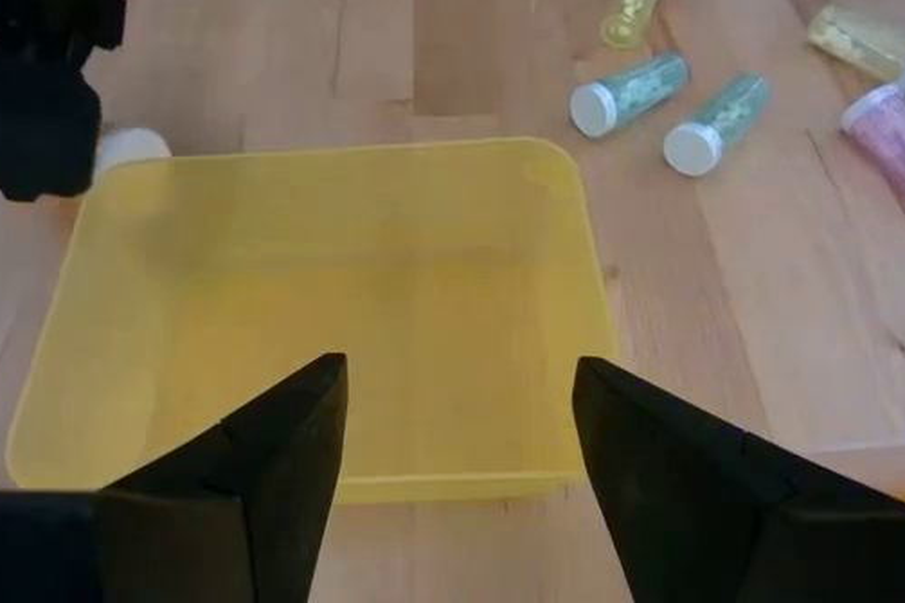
If a wiper moved rightward across the whole photo, which would it pass later, the blue-green vial at (610, 101) or the pink vial at (886, 123)?
A) the pink vial
B) the blue-green vial
Answer: A)
Looking at a see-through print of this image from the printed side, is the pink vial at (886, 123) to the right or left of the white cap at (695, 146)?
A) left
B) right
Answer: B)
